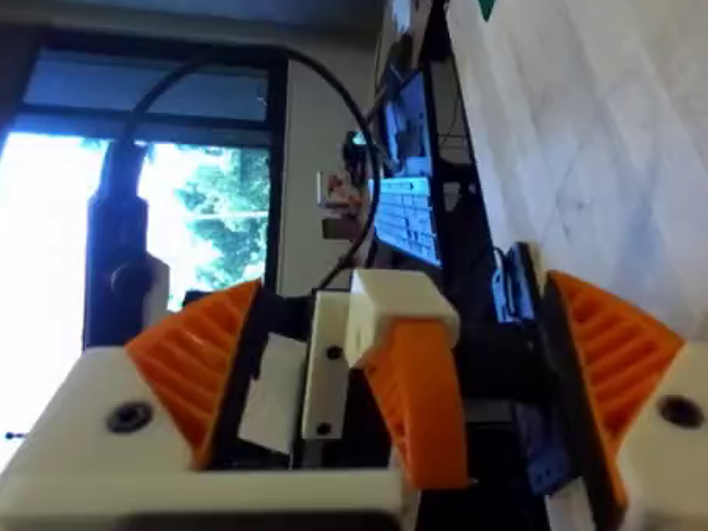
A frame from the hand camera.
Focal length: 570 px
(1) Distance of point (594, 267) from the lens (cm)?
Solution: 39.8 centimeters.
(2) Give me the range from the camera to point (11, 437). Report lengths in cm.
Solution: Depth: 279.6 centimeters.
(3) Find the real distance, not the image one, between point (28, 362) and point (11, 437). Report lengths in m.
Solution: Somewhere around 0.379 meters.
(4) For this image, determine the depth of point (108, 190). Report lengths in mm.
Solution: 304 millimeters or so.
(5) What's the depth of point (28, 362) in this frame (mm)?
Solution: Somewhere near 3002 millimeters.
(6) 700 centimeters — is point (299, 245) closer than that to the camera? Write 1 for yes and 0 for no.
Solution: 1
